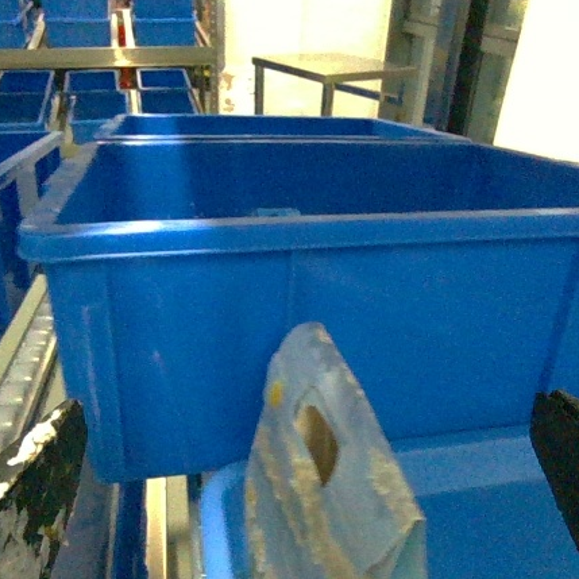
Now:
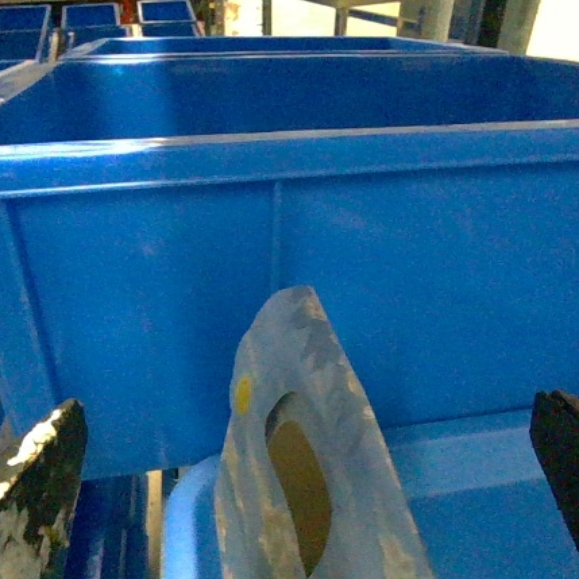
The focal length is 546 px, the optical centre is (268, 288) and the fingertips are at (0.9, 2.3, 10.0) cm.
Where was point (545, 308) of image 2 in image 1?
[495, 346]
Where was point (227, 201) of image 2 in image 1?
[256, 265]
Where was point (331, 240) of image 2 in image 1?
[331, 294]
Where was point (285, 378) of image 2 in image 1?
[306, 378]
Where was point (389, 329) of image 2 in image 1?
[376, 363]
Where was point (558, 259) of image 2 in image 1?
[502, 310]
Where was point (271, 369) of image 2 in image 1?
[296, 373]
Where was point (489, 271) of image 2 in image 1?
[450, 319]
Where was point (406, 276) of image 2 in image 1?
[388, 321]
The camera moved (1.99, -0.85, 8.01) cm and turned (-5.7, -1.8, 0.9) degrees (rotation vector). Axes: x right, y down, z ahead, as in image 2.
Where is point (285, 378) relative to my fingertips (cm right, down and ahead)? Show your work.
Same point in image 1: (306, 378)
Lens distortion: small
With the camera's turn undone = (306, 378) rotated by (5.7, 1.8, -0.9) degrees = (324, 322)
Parallax in y = 322 - 378 = -56 px
Pixels from centre = 322 - 288 = 34 px
Depth = (focal length * move down - pixels from centre * move ahead) / parallax = (546 * (-0.85) - 34 * 8.01) / (-56) = (-464.1 - 272.34) / (-56) = -736.44 / (-56) = 13.2 cm
Right of the camera = (x - centre x) * depth / focal length = (285 - 268) * 13.2 / 546 = 0.4 cm
Down from the camera = (y - centre y) * depth / focal length = (378 - 288) * 13.2 / 546 = 2.2 cm
From the fingertips = (right, down, depth) - fingertips = (0.4, 2.2, 13.2) - (0.9, 2.3, 10.0) = (-0.5, -0.1, 3.2) cm
Between the fingers? no
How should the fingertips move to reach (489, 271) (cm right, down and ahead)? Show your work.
Same point in image 1: (450, 319)
Lens distortion: small
With the camera's turn undone = (450, 319) rotated by (5.7, 1.8, -0.9) degrees = (469, 262)
Parallax in x = 469 - 489 = -20 px
Pixels from centre = 469 - 268 = 201 px
Depth = (focal length * move right - pixels from centre * move ahead) / parallax = (546 * 1.99 - 201 * 8.01) / (-20) = (1086.54 - 1610.01) / (-20) = -523.47 / (-20) = 26.2 cm
Right of the camera = (x - centre x) * depth / focal length = (489 - 268) * 26.2 / 546 = 10.6 cm
Down from the camera = (y - centre y) * depth / focal length = (271 - 288) * 26.2 / 546 = -0.8 cm
From the fingertips = (right, down, depth) - fingertips = (10.6, -0.8, 26.2) - (0.9, 2.3, 10.0) = (9.7, -3.1, 16.2) cm
Between the fingers? no
